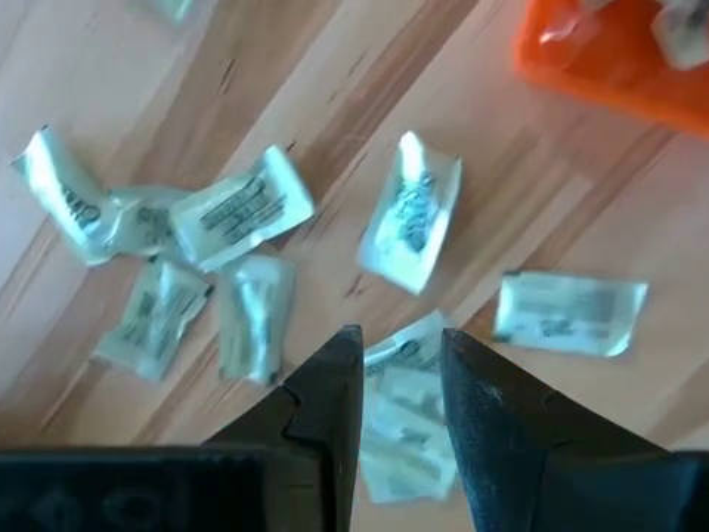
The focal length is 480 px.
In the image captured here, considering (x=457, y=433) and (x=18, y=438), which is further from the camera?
(x=18, y=438)

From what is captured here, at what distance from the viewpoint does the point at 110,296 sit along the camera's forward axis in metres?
0.240

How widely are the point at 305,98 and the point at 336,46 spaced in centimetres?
2.5

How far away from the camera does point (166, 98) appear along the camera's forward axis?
8.54 inches

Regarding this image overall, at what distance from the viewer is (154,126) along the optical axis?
8.66 inches

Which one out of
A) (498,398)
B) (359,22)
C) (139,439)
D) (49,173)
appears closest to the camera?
(498,398)

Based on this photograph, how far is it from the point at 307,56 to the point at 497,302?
0.450 ft

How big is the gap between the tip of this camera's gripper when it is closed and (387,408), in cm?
13.2

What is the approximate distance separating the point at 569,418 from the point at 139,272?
218mm

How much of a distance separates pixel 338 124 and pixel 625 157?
12.3cm

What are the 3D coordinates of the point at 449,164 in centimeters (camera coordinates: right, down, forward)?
(4.1, -4.3, 20.4)

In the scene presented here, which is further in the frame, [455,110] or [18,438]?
[18,438]

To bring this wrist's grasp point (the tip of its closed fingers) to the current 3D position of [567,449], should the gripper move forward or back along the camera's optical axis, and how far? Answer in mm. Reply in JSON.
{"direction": "back", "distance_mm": 52}

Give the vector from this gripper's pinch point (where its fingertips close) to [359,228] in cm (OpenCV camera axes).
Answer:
(-1.0, -3.7, 11.0)

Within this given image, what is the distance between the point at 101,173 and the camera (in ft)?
0.745

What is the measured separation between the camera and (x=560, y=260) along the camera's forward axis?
0.694 feet

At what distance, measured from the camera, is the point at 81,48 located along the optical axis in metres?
0.216

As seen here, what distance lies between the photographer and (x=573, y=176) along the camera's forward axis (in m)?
0.204

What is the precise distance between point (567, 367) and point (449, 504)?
3.67 inches

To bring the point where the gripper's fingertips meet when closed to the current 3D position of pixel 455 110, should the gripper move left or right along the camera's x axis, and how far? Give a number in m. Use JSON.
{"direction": "right", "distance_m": 0.031}

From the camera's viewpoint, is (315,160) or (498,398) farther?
(315,160)

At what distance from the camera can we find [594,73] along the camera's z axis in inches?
7.56

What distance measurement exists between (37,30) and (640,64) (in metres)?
0.260

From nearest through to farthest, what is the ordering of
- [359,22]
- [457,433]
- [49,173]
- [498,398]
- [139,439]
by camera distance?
[498,398]
[457,433]
[359,22]
[49,173]
[139,439]

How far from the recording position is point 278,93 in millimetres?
211

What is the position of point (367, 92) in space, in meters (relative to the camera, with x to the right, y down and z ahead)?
(0.006, -0.075, 0.207)

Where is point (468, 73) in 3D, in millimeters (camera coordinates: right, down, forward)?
(48, -81, 200)
